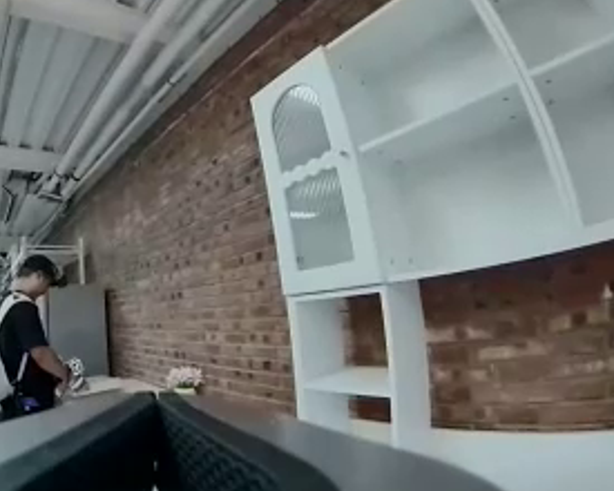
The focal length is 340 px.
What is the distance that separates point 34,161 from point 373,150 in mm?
3172

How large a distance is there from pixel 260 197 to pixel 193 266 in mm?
587

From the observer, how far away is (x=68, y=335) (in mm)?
2023

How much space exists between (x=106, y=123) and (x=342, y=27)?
1698 mm

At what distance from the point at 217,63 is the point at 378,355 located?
155.9 cm

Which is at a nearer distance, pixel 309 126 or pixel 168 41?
pixel 309 126

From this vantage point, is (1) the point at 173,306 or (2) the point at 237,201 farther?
(1) the point at 173,306

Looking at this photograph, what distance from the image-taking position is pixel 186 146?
1786mm

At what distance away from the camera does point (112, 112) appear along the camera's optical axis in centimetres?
187.3

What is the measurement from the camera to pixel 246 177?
1498 mm

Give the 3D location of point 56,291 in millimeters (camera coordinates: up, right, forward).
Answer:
(-376, -1810, 2010)

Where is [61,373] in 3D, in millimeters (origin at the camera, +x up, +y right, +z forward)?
(-663, -1125, 1269)

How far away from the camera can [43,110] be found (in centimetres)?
196.0

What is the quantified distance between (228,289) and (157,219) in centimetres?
79.4

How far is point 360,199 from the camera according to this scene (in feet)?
2.73

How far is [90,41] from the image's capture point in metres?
1.54

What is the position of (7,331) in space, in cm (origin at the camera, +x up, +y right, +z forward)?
(-45.8, -138.9, 115.8)

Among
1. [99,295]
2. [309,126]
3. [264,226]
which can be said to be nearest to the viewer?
[309,126]

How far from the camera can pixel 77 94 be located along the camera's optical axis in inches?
76.83

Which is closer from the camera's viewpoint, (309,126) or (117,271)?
(309,126)

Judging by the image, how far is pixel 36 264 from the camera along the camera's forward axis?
54.84 inches

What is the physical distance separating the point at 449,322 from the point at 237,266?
896 millimetres

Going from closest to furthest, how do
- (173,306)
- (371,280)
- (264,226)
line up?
(371,280) → (264,226) → (173,306)
